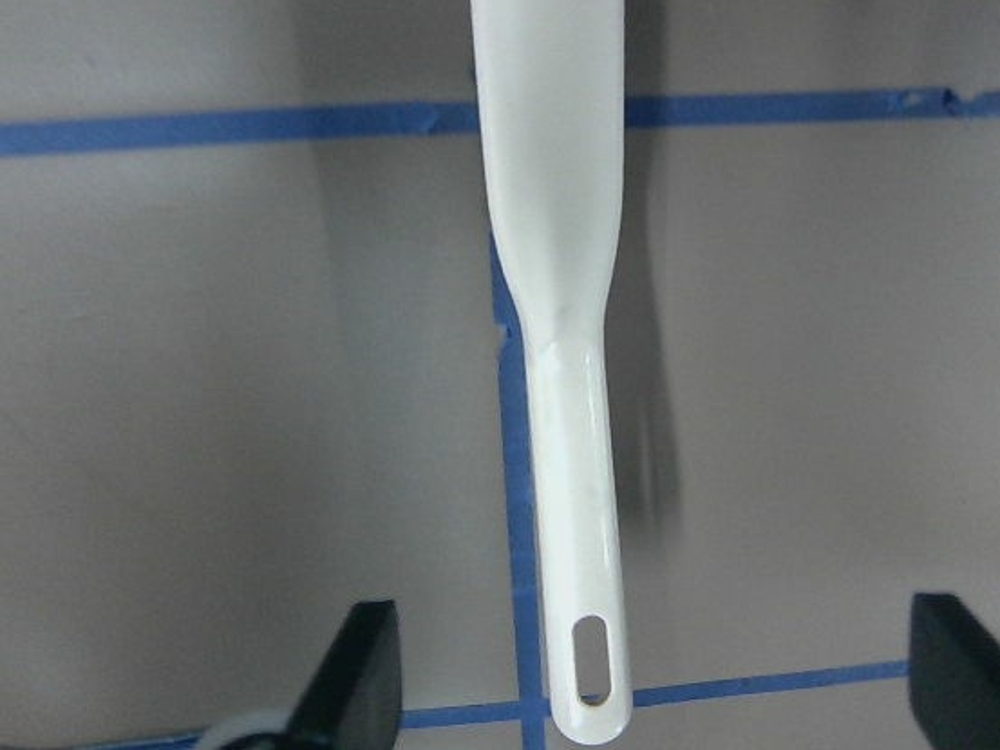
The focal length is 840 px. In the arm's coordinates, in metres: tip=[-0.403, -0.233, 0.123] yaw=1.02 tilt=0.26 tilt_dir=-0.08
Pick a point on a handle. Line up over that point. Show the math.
Handle: pixel (565, 371)
Where the gripper would land: (586, 402)
Error right in the picture: about -0.006 m
Error up in the picture: about 0.010 m
Picture right, in the arm's axes = (cos(yaw), sin(yaw)) = (cos(1.02), sin(1.02)) = (0.523, 0.852)
Picture up, in the arm's axes = (-sin(yaw), cos(yaw)) = (-0.852, 0.523)
Move = error right * picture right + error up * picture up = -0.006 * (0.523, 0.852) + 0.010 * (-0.852, 0.523) = (-0.012, 0.000) m
New position = tip + move = (-0.403, -0.233) + (-0.012, 0.000) = (-0.415, -0.233) m
Length of the move = sqrt((-0.012)^2 + 0.000^2) = 0.012 m
Already lined up (within 0.02 m)? 0.012 < 0.02, so yes
